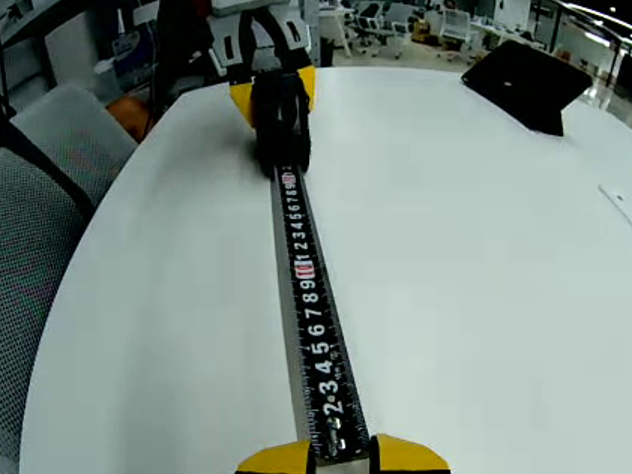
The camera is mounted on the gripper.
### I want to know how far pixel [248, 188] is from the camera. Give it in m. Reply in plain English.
Looks like 0.27 m.

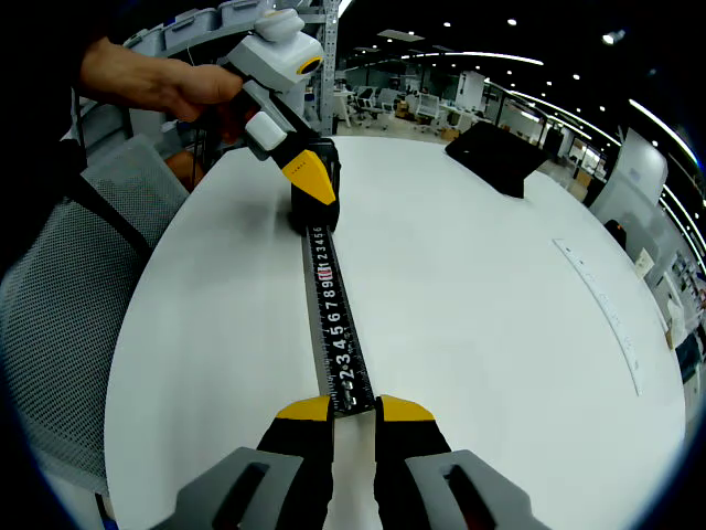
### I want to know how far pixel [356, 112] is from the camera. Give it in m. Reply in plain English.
Looks like 3.57 m.

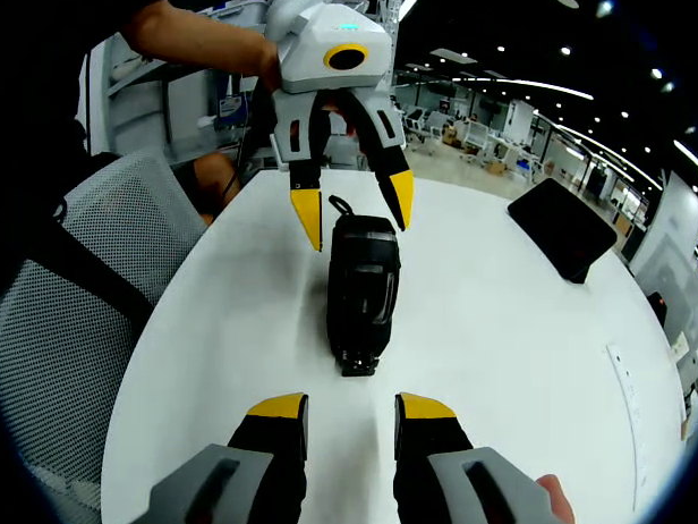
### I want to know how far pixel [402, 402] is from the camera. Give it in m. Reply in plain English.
Looks like 0.09 m.

